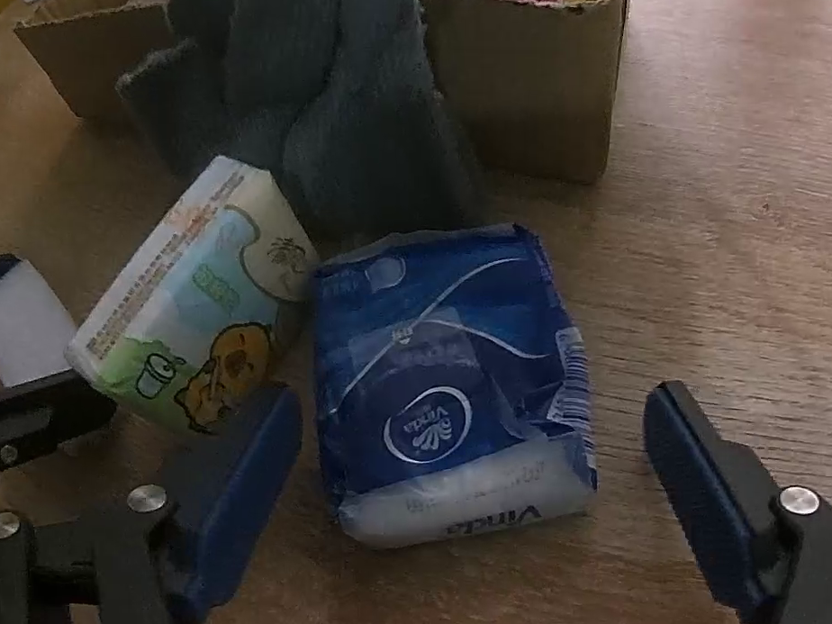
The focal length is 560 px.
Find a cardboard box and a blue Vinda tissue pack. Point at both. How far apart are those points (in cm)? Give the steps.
Cardboard box: pixel (527, 76), depth: about 13.6 cm
Blue Vinda tissue pack: pixel (452, 381), depth: about 11.6 cm
Difference across the image: about 7.3 cm
Depth difference = 13.6 - 11.6 = 2.0 cm
Total distance = sqrt(difference across the image^2 + depth difference^2) = sqrt(7.3^2 + 2.0^2) = 7.6 cm
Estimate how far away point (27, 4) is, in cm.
37.7
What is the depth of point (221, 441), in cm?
8.5
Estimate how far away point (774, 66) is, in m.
0.195
